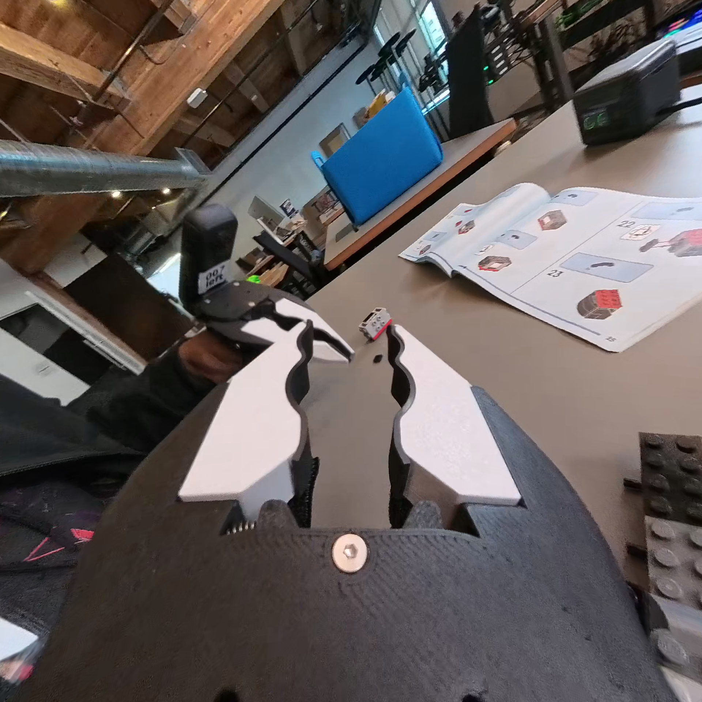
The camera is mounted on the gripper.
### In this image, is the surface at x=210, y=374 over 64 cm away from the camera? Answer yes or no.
no

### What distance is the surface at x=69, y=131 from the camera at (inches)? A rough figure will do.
approximately 136 in

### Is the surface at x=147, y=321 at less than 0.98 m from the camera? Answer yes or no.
no

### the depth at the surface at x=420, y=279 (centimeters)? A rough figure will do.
approximately 38 cm

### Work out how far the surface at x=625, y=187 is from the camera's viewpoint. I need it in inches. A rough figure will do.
approximately 10 in

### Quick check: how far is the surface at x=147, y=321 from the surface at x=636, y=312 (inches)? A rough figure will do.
approximately 101 in

